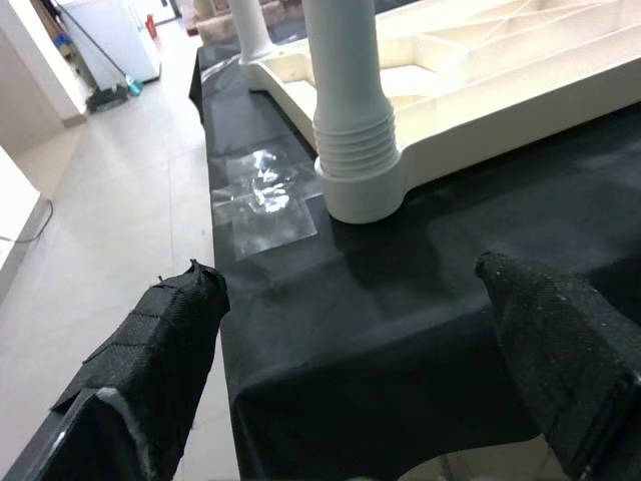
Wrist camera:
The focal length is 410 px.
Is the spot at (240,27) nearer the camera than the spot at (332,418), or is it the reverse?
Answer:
The spot at (332,418).
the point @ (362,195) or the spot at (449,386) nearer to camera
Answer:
The spot at (449,386).
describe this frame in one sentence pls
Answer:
Two black-wrapped gripper fingers are open in front of a black-covered surface that holds an upturned cream plastic piece with ribs and upright legs, with a light tiled floor off to the left.
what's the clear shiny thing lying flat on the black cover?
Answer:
a piece of clear plastic, maybe a bag
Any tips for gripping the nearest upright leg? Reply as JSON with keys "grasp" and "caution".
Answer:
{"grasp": "close the fingers around the leg from opposite sides, on the smooth part above the rings", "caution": "it looks attached to the ribbed piece, so pulling on it may drag the whole thing"}
